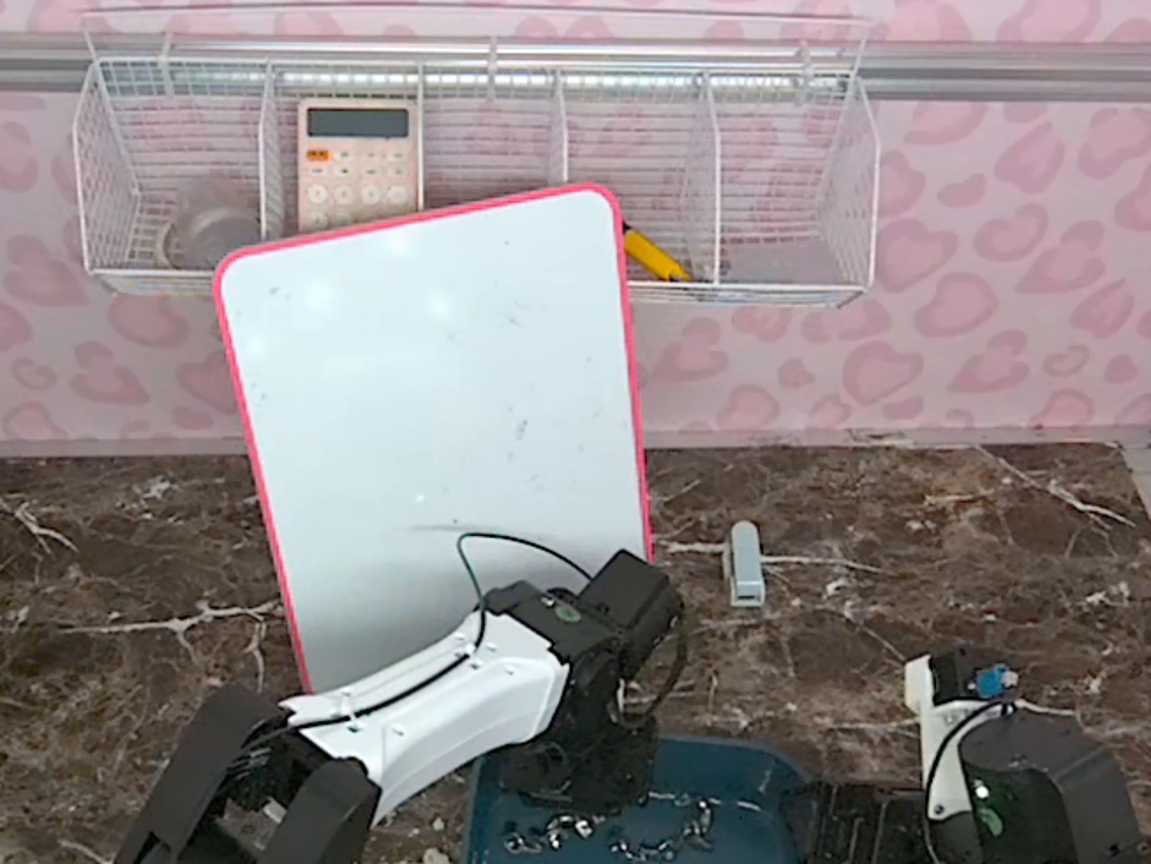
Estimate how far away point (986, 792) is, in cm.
61.5
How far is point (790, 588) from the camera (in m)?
1.125
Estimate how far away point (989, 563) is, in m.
1.146
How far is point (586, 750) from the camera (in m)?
0.844
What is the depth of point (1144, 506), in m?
1.186
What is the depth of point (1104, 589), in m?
1.123
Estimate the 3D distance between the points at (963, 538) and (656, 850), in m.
0.430
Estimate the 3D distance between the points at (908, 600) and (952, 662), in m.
0.420
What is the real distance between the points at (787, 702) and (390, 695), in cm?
50.9
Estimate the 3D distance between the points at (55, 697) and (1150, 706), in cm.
87.6
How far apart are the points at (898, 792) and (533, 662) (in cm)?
20.9
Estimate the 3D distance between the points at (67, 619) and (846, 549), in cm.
67.4
